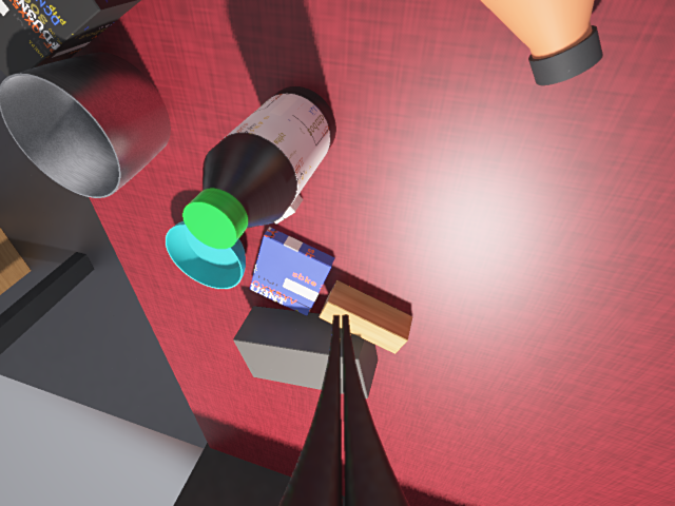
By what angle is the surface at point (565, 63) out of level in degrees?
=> 3
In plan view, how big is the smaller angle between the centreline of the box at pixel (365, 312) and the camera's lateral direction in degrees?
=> 20
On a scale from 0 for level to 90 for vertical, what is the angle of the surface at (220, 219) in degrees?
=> 1
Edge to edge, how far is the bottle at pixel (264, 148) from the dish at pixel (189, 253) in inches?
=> 4.1
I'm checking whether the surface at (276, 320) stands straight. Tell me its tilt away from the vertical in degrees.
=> 0
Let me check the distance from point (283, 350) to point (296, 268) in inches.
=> 3.8
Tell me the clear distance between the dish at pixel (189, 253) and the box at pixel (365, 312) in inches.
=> 3.4
